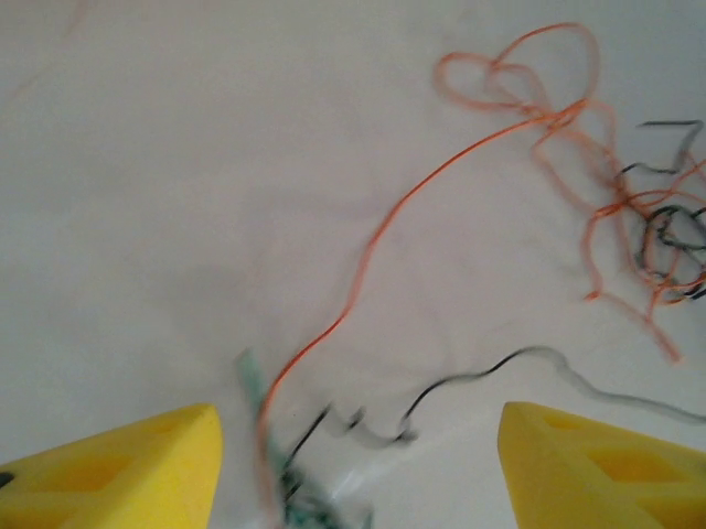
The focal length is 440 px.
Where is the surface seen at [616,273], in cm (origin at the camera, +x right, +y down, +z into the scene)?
(15.1, 0.6, 24.7)

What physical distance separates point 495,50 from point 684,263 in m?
0.176

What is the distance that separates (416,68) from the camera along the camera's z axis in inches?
8.38

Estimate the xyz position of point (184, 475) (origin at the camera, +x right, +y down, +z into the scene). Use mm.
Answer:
(-30, 38, 77)

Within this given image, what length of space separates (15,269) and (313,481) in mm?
143

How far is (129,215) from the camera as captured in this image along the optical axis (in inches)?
6.63

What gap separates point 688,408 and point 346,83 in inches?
10.78

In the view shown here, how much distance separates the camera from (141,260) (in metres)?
0.169

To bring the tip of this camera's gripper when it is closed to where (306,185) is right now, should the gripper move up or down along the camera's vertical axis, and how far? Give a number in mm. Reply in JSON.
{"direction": "up", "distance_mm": 69}

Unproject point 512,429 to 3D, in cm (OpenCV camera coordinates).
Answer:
(3.2, 3.3, 8.7)

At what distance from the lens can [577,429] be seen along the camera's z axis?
0.250ft

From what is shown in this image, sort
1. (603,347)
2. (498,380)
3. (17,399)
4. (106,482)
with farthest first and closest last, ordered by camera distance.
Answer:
(603,347)
(498,380)
(17,399)
(106,482)

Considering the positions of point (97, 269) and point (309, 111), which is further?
point (309, 111)

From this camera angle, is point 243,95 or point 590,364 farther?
point 590,364

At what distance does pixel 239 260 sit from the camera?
0.181 m

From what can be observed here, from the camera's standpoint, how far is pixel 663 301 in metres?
0.258

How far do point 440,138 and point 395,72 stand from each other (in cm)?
3.9

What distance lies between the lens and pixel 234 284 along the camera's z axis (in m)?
0.180

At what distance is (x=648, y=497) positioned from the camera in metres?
0.058

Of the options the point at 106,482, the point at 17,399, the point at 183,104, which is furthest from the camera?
the point at 183,104

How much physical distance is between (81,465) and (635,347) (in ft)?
0.900

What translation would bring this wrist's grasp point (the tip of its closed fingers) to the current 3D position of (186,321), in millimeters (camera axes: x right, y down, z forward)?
(-68, -12, 79)

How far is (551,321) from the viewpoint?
0.755ft

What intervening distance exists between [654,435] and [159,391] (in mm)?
268

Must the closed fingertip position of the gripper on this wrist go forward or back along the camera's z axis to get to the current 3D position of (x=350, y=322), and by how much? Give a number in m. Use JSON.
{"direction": "forward", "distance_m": 0.101}

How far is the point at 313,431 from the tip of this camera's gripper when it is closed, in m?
0.102

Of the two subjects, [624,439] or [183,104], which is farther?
[183,104]
